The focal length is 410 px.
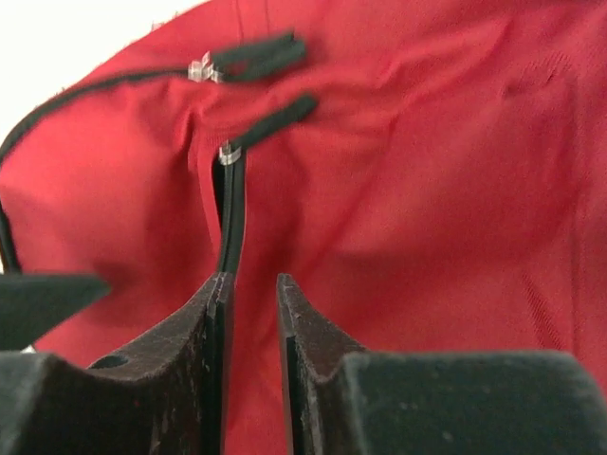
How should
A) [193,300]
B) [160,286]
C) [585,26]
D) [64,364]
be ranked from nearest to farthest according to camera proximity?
1. [64,364]
2. [193,300]
3. [585,26]
4. [160,286]

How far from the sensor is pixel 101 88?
0.21 metres

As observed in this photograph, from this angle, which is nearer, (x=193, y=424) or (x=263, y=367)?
(x=193, y=424)

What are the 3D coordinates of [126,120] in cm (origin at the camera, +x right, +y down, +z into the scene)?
(-9.2, -5.6, 20.7)

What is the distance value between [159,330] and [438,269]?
12.1 cm

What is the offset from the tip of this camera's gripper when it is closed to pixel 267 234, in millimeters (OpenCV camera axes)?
(2, -16, 38)

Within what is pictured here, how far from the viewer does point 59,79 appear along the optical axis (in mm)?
360

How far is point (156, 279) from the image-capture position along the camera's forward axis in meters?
0.23

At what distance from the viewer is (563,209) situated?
0.15m

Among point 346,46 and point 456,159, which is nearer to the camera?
point 456,159

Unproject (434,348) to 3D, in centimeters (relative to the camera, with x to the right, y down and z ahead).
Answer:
(5.5, 5.1, 17.8)

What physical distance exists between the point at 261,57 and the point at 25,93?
0.32 metres

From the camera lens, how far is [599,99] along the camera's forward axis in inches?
5.75

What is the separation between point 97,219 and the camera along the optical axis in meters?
0.22

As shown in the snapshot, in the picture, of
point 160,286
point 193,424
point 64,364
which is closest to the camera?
point 64,364

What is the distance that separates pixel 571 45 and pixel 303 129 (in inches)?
3.97

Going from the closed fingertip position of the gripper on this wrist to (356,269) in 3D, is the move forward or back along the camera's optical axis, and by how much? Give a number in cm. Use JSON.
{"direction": "forward", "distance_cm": 3.5}

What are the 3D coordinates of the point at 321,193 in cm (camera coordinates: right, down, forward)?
(0.7, -1.5, 18.4)

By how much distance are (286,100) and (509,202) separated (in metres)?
0.10

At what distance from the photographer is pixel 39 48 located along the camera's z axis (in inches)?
14.45

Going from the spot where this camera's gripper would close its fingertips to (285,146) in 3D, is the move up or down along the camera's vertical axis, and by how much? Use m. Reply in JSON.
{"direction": "up", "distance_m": 0.056}

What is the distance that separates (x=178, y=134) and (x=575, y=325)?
189mm

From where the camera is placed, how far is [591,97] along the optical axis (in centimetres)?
14.6

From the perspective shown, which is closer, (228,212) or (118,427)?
(118,427)

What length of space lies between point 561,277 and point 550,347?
27 millimetres

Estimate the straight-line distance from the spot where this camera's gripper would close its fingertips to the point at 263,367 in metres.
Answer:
0.07

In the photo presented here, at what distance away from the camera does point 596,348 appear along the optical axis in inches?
6.04
